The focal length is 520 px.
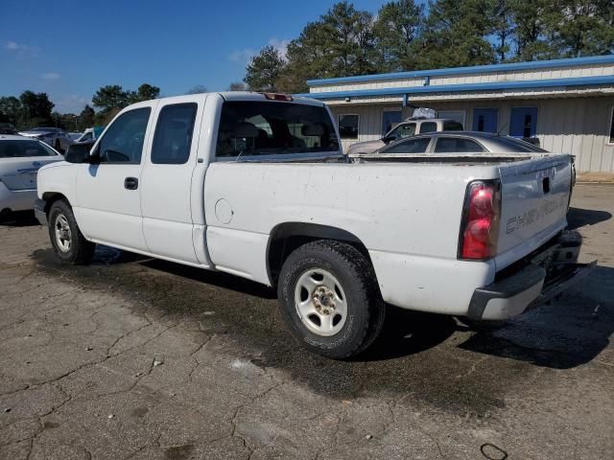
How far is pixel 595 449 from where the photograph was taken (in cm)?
271

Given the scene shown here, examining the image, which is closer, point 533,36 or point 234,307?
point 234,307

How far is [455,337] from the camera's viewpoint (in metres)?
4.23

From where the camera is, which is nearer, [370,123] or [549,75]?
[549,75]

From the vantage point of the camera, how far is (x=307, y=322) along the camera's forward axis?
3889mm

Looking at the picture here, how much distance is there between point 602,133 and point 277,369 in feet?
56.8

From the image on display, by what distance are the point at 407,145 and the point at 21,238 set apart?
6811 millimetres

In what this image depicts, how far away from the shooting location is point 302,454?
273 cm

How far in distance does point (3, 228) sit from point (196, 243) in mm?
6718

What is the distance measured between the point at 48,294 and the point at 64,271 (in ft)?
3.01

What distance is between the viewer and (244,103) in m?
4.76

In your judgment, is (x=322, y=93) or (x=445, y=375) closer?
(x=445, y=375)

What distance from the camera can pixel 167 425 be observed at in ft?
9.84

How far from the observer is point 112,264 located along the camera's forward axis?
6.57m

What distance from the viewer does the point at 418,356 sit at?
12.7ft

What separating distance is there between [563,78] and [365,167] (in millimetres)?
16977

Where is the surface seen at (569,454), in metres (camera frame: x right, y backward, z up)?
(1.34, -2.67, -1.15)

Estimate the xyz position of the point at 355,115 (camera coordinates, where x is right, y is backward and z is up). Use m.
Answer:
(2.14, -23.16, 5.06)

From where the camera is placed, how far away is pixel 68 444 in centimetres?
285

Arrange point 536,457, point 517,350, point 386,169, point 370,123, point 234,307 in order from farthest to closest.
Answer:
point 370,123 → point 234,307 → point 517,350 → point 386,169 → point 536,457

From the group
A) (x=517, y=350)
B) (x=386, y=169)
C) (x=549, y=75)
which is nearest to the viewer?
(x=386, y=169)

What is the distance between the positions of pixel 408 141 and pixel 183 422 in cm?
762

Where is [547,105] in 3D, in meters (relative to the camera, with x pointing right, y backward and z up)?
(8.31, -18.14, 4.30)
